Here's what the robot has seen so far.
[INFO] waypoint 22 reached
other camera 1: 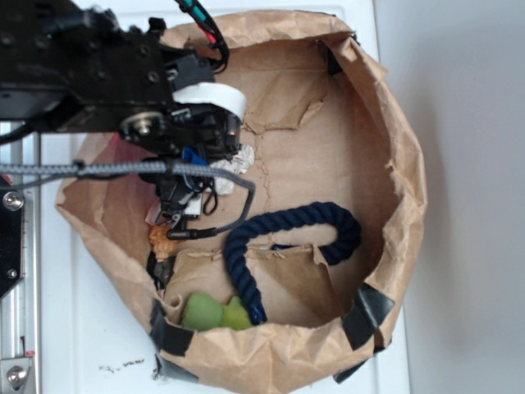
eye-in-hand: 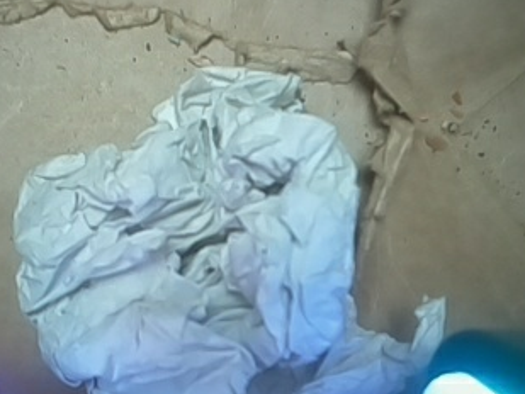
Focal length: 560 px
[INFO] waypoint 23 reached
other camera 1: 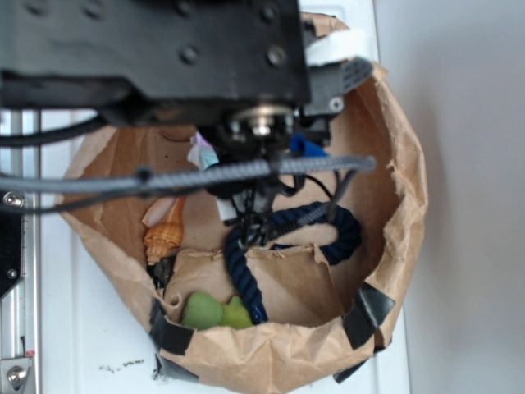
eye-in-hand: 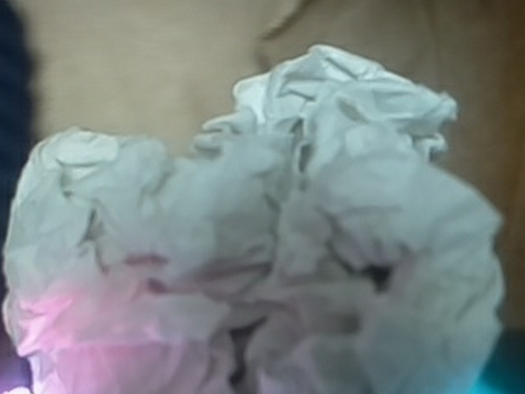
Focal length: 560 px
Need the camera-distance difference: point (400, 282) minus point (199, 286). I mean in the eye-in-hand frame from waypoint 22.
1.3 in
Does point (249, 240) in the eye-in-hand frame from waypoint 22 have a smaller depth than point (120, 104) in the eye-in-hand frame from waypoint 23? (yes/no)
yes
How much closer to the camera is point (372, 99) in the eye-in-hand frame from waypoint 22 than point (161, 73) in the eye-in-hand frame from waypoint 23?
2.5 in
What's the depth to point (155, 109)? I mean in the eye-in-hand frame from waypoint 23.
6.6 in
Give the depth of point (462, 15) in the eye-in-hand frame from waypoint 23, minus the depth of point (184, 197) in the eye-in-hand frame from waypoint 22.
3.9 in
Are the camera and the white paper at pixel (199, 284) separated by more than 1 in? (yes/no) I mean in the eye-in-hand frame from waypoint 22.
yes
